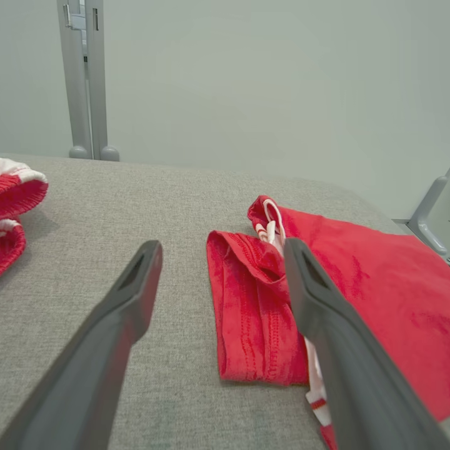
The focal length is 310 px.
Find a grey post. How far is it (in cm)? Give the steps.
Pixel: (87, 82)
Edges: (65, 82), (105, 79)
Apparent size = √((105 − 65)² + (82 − 79)²) = 40 px
Real size ≈ 6.6 cm
Distance from the camera = focal length × real size ÷ apparent size = 310 × 6.6 ÷ 40 = 51.1 cm
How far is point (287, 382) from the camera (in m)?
0.170
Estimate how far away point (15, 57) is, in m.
0.473
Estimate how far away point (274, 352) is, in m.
0.174
